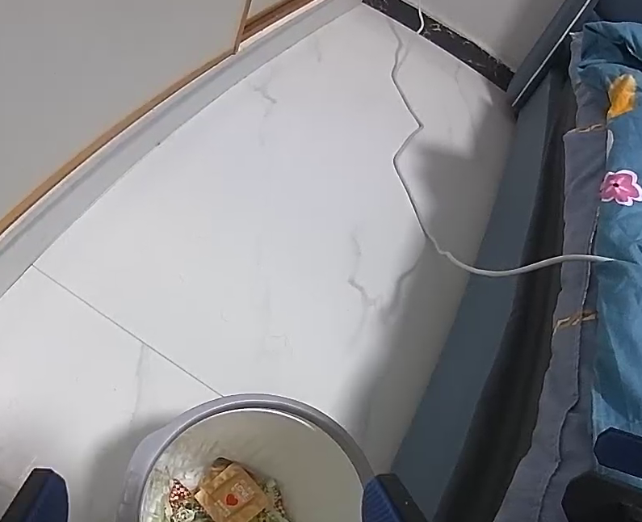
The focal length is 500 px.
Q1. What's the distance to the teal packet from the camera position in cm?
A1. I can't see the teal packet here.

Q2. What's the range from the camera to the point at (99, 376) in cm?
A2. approx. 55.3 cm

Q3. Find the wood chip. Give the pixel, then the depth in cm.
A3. I can't see the wood chip here.

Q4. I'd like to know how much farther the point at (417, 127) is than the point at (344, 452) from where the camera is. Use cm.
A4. approx. 67.7 cm

